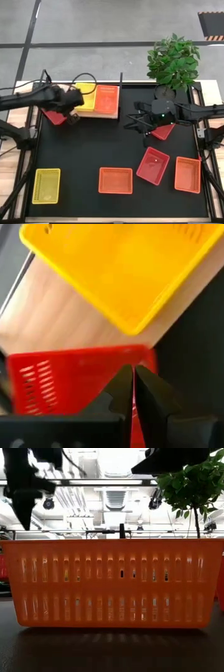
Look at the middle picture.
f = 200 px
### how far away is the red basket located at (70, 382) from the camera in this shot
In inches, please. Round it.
Close to 10 inches.

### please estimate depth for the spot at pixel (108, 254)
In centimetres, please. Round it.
Close to 26 centimetres.

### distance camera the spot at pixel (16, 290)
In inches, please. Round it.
That's 12 inches.

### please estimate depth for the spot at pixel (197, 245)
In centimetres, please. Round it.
It's 22 centimetres away.

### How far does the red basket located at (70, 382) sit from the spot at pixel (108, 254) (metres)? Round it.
Somewhere around 0.17 metres.

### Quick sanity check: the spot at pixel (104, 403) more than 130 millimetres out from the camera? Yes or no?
No.

